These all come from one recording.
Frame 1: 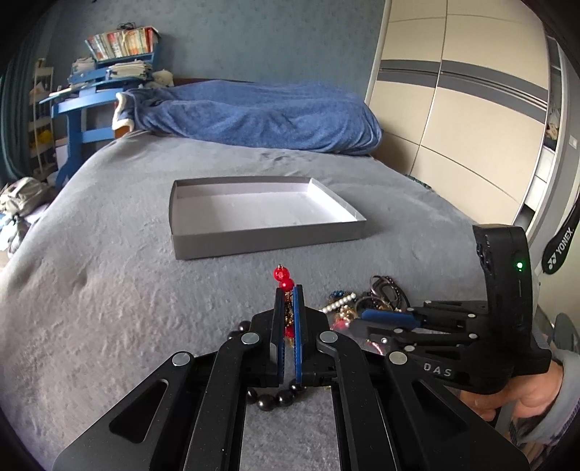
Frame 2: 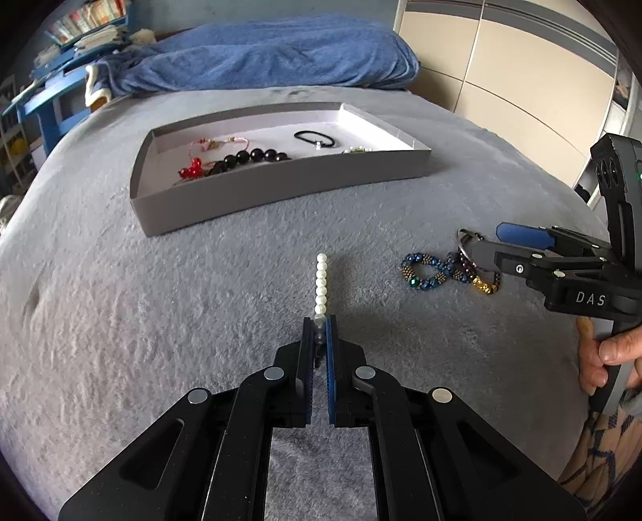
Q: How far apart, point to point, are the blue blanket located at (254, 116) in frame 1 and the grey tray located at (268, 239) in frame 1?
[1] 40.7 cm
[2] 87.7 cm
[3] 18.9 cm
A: 2
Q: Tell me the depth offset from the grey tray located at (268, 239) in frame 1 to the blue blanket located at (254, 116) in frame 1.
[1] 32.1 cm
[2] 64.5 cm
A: 2
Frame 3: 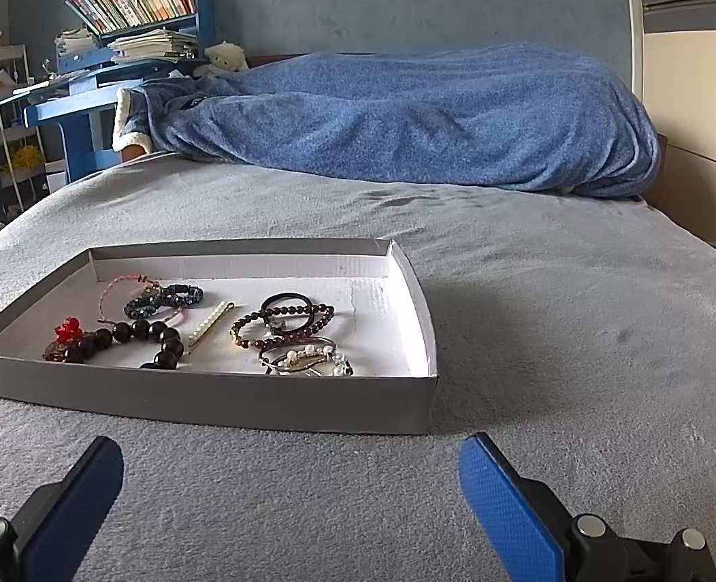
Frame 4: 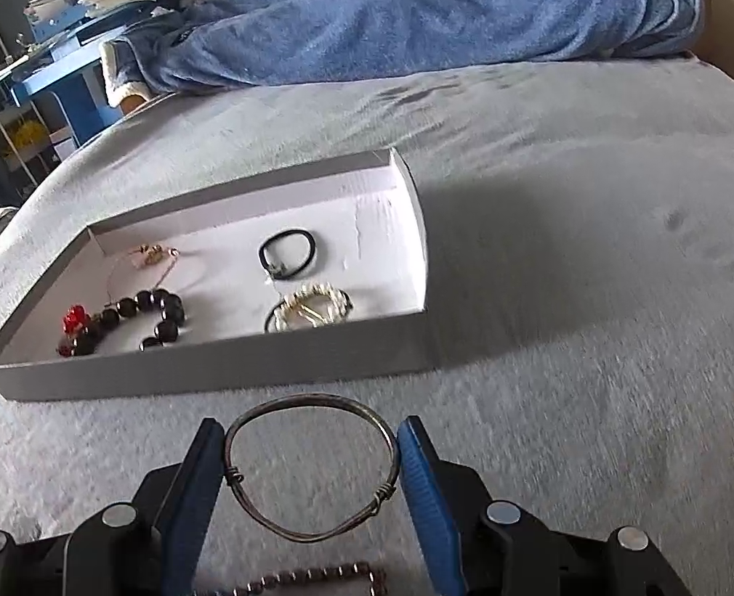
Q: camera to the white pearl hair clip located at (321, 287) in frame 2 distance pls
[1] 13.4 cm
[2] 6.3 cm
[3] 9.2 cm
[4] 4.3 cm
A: 1
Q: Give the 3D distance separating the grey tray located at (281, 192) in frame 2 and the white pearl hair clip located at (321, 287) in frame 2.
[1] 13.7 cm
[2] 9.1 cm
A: 2
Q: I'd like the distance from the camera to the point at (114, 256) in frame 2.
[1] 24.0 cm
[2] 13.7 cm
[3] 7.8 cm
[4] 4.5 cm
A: 2
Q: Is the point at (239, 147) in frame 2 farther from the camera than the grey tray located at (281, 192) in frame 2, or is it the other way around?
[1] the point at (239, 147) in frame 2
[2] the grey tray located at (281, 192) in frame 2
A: 1
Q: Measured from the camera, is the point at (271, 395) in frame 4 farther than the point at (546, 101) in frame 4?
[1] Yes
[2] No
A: 2
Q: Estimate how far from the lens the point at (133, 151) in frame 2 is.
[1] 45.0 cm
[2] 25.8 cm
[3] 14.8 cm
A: 2
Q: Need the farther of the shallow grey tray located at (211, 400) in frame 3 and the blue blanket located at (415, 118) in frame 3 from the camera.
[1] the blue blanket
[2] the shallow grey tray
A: 1
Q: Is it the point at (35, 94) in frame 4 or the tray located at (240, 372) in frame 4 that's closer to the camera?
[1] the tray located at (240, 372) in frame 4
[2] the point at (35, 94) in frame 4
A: 1
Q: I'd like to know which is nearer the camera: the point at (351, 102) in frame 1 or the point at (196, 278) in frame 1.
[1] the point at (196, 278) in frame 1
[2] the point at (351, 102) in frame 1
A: 1
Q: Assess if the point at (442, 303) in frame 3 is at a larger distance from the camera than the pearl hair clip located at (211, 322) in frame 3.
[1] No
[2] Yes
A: 2
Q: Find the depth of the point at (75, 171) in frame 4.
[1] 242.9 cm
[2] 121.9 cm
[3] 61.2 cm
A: 3
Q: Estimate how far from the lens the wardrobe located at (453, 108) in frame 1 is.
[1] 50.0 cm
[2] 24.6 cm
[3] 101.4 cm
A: 3
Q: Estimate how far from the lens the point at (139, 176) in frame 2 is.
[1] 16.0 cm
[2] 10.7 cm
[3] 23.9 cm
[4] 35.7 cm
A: 1
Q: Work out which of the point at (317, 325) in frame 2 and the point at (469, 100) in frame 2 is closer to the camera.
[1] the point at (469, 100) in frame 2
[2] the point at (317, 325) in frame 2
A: 2
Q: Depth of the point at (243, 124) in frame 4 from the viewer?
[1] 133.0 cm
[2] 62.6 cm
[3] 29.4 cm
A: 2
